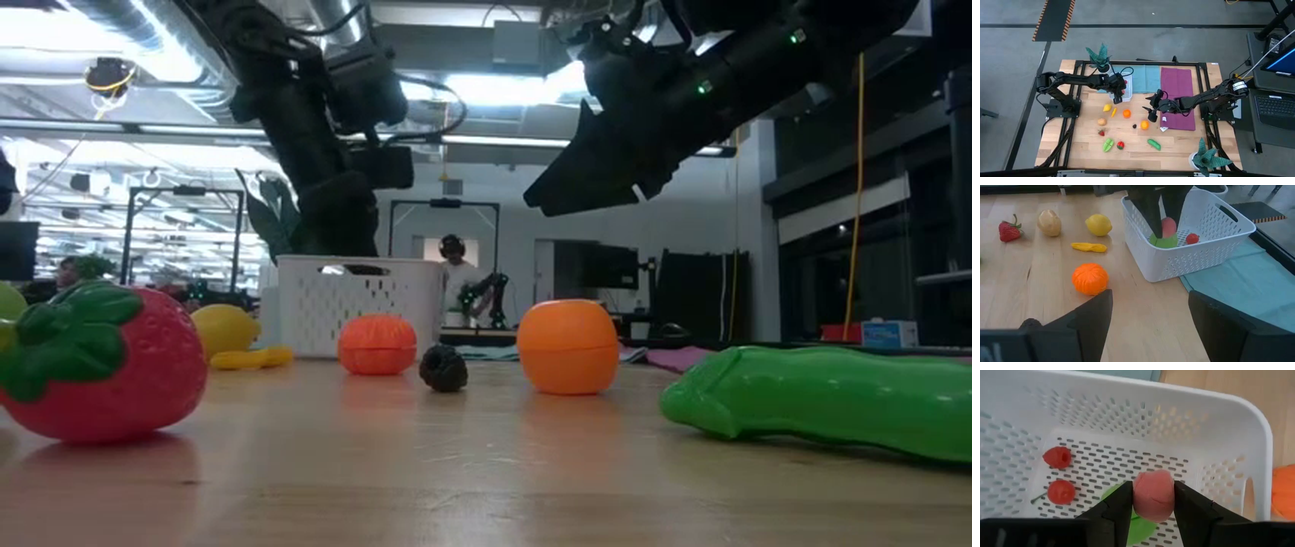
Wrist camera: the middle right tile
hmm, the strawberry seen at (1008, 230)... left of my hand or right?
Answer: Going by the photo, left.
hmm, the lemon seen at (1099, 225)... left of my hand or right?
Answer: Going by the photo, left.
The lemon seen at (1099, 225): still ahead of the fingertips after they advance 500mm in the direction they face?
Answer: no
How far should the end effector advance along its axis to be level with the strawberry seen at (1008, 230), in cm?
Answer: It's 20.2cm.
